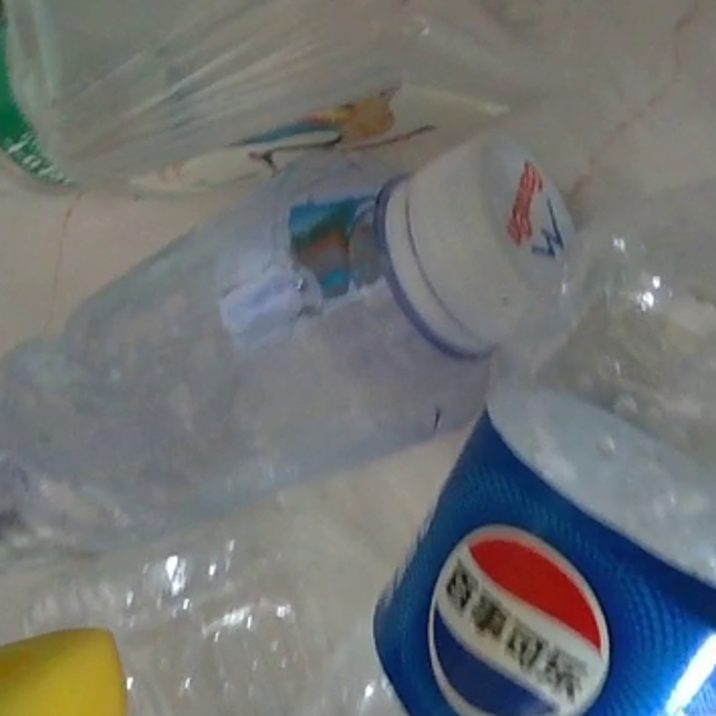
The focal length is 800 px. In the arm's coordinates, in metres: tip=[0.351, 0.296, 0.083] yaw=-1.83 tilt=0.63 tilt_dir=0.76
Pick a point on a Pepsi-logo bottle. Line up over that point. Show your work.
Pepsi-logo bottle: at (658, 491)
Going straight down, the gripper lands at: (502, 640)
Gap right in the image ≈ 0.018 m
Gap up in the image ≈ 0.021 m
Image right, in the arm's axes = (cos(yaw), sin(yaw)) = (cos(-1.83), sin(-1.83)) = (-0.256, -0.967)
Image up, in the arm's axes = (-sin(yaw), cos(yaw)) = (0.967, -0.256)
Move = gap right * image right + gap up * image up = 0.018 * (-0.256, -0.967) + 0.021 * (0.967, -0.256) = (0.016, -0.023) m
New position = tip + move = (0.351, 0.296) + (0.016, -0.023) = (0.367, 0.273) m
Length of the move = sqrt(0.016^2 + (-0.023)^2) = 0.028 m
Lined up to begin with (within 0.02 m)? 0.028 >= 0.02, so no
